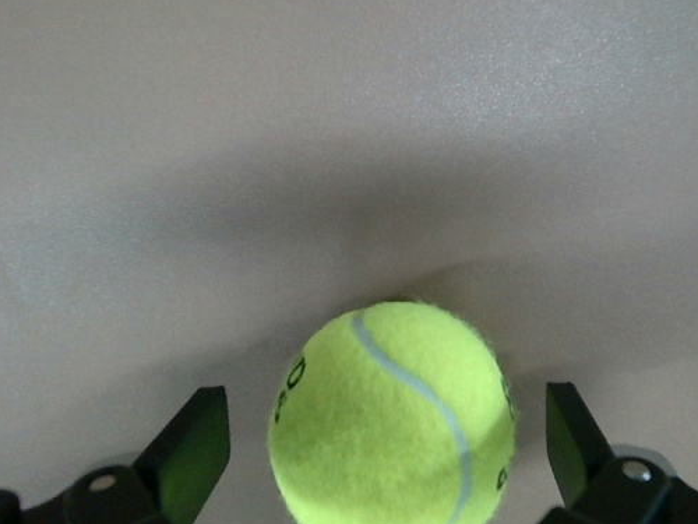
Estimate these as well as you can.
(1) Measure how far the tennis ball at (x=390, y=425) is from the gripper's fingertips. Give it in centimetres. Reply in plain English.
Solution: The gap from the gripper tips to the tennis ball at (x=390, y=425) is around 3.8 centimetres.
